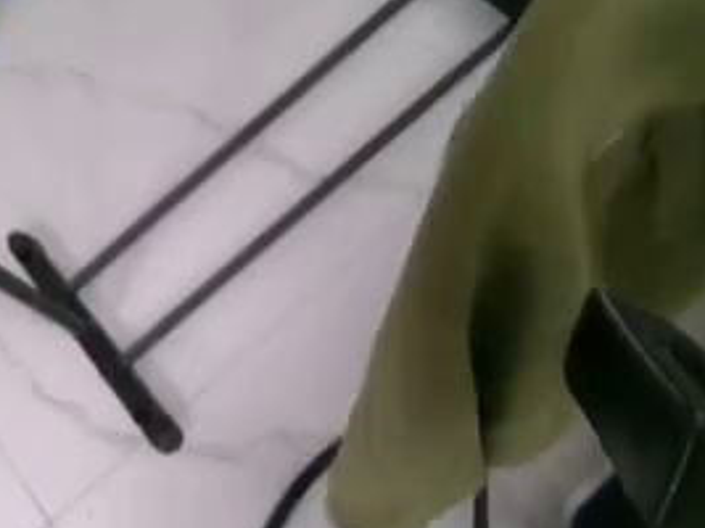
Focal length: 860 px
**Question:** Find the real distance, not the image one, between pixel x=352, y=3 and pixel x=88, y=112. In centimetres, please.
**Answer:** 41.3 cm

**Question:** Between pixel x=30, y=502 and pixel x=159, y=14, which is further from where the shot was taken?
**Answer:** pixel x=159, y=14

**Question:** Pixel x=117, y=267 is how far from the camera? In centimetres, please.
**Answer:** 117.3 cm

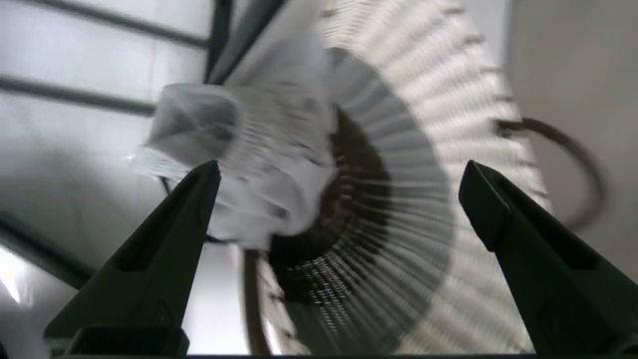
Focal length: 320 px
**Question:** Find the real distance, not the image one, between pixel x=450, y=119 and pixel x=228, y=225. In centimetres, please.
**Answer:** 30.4 cm

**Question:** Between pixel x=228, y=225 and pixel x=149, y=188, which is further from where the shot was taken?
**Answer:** pixel x=149, y=188

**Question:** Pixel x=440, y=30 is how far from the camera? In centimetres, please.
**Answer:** 31.7 cm

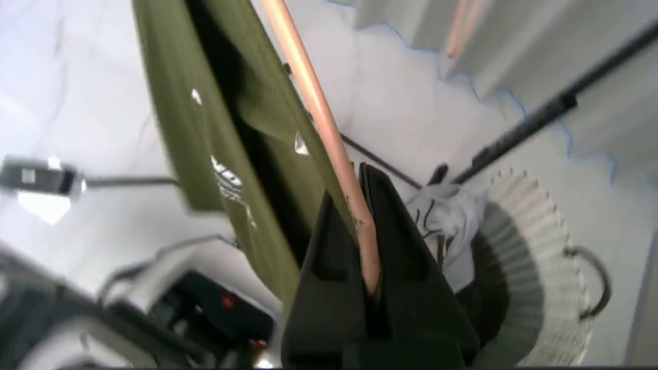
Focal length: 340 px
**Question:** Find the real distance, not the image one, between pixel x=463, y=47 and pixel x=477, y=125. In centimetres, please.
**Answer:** 30.7 cm

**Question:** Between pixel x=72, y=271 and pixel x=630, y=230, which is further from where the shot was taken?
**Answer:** pixel x=630, y=230

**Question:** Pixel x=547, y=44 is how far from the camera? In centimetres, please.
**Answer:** 104.2 cm

